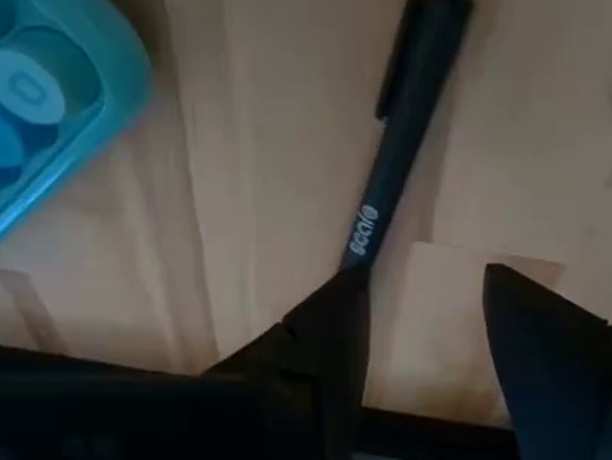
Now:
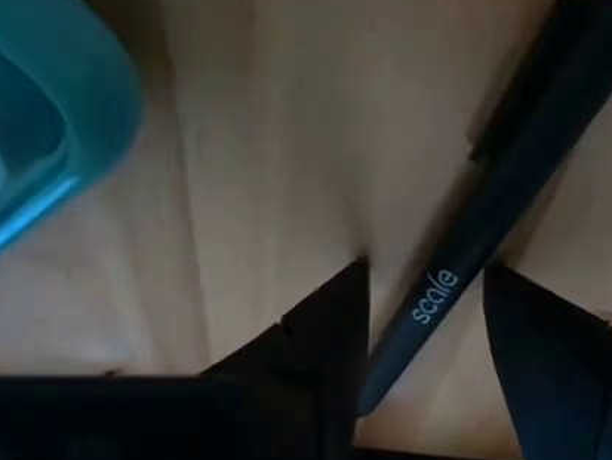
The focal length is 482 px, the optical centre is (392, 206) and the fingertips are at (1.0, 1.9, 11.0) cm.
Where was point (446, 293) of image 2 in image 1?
[371, 225]
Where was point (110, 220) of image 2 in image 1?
[134, 172]
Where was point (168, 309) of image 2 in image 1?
[175, 256]
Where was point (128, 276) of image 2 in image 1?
[146, 225]
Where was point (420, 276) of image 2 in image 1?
[360, 218]
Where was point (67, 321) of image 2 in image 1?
[102, 269]
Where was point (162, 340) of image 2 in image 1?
[172, 291]
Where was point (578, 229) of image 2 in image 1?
[473, 176]
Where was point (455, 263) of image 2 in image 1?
[375, 200]
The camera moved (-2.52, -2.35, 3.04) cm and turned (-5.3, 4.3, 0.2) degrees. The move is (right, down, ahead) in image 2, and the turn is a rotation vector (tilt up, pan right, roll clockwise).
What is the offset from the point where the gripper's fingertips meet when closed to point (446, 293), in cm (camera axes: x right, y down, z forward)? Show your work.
Same point in image 1: (371, 225)
Lens distortion: small
Without the rotation = (371, 225) rotated by (5.3, -4.3, -0.2) degrees = (335, 180)
Shift in y = 180 - 293 = -113 px
Pixels from centre = 180 - 206 = -26 px
Depth = (focal length * move down - pixels from centre * move ahead) / shift = (482 * (-2.35) - (-26) * 3.04) / (-113) = (-1132.7 - (-79.04)) / (-113) = -1053.66 / (-113) = 9.3 cm
Right of the camera = (x - centre x) * depth / focal length = (446 - 392) * 9.3 / 482 = 1.0 cm
Down from the camera = (y - centre y) * depth / focal length = (293 - 206) * 9.3 / 482 = 1.7 cm
Offset = (right, down, depth) - fingertips = (1.0, 1.7, 9.3) - (1.0, 1.9, 11.0) = (0.0, -0.2, -1.7) cm
Between the fingers? yes
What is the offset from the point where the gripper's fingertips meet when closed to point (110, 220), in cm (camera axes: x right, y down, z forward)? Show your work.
Same point in image 1: (134, 172)
Lens distortion: small
Without the rotation = (134, 172) rotated by (5.3, -4.3, -0.2) degrees = (82, 125)
Shift in y = 125 - 220 = -95 px
Pixels from centre = 125 - 206 = -81 px
Depth = (focal length * move down - pixels from centre * move ahead) / shift = (482 * (-2.35) - (-81) * 3.04) / (-95) = (-1132.7 - (-246.24)) / (-95) = -886.46 / (-95) = 9.3 cm
Right of the camera = (x - centre x) * depth / focal length = (110 - 392) * 9.3 / 482 = -5.4 cm
Down from the camera = (y - centre y) * depth / focal length = (220 - 206) * 9.3 / 482 = 0.3 cm
Offset = (right, down, depth) - fingertips = (-5.4, 0.3, 9.3) - (1.0, 1.9, 11.0) = (-6.4, -1.6, -1.7) cm
Between the fingers? no
